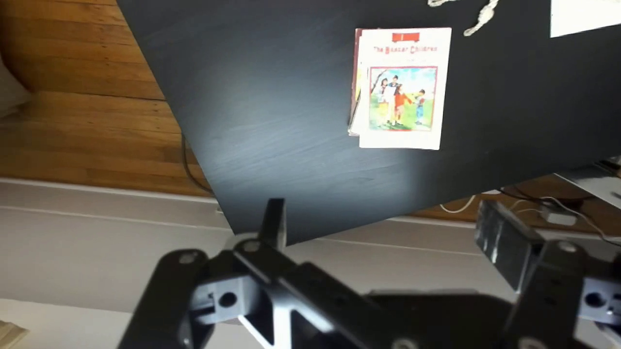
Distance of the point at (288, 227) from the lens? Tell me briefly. I'd estimate 0.749 meters.
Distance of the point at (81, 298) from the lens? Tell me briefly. I'd estimate 0.800 meters.
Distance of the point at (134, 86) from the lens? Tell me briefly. I'd estimate 1.161 meters.
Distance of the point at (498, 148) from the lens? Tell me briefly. I'd estimate 0.654 meters.
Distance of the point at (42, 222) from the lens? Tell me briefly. I'd estimate 1.063 meters.
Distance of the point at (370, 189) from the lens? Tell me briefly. I'd estimate 0.703 meters.
